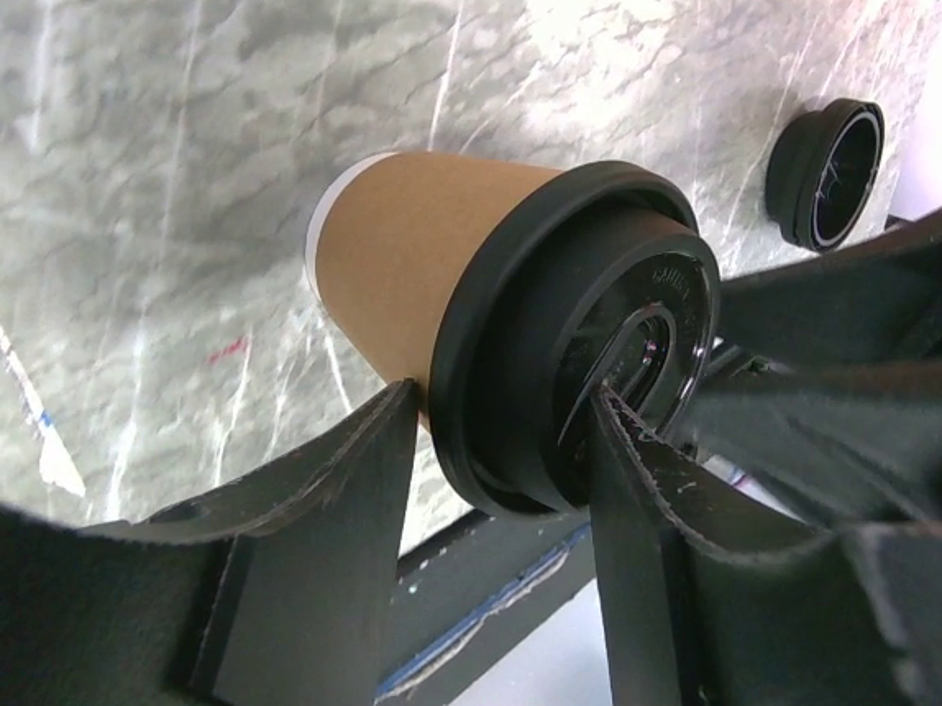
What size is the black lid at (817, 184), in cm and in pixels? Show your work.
Physical size ≈ 8.4 cm
Edges: (799, 246), (843, 100)
Size in the image = √((843 − 799)² + (246 − 100)²) = 152 px
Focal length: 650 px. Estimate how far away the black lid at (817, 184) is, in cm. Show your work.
Depth = focal length × physical size ÷ size in the image = 650 × 8.4 ÷ 152 = 35.9 cm
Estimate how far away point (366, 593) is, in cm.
10.5
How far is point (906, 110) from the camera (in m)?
0.497
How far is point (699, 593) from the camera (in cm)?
5.1
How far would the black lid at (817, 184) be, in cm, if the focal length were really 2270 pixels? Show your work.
Depth = focal length × physical size ÷ size in the image = 2270 × 8.4 ÷ 152 = 125.4 cm
